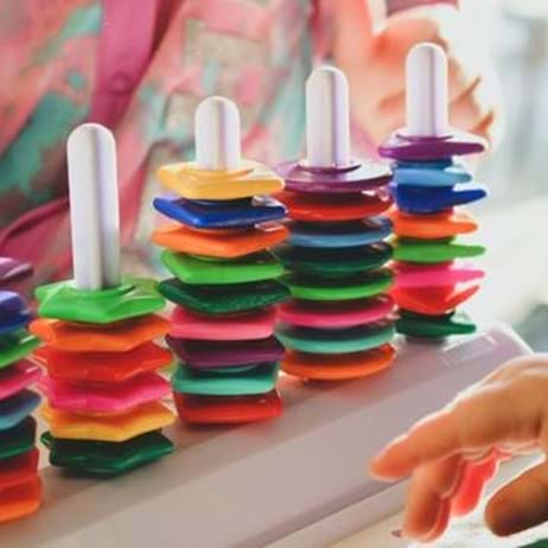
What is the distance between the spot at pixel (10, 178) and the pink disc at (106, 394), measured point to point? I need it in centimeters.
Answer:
17.2 centimeters.
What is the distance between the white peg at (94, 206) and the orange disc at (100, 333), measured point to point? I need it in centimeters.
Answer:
3.6 centimeters.
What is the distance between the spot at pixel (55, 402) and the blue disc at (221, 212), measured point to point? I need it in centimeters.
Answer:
7.4 centimeters.
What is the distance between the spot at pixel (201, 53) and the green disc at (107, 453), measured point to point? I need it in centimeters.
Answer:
23.1 centimeters.
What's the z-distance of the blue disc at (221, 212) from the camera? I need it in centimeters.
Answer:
65.2 centimeters.
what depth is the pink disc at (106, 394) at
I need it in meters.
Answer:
0.634 meters.
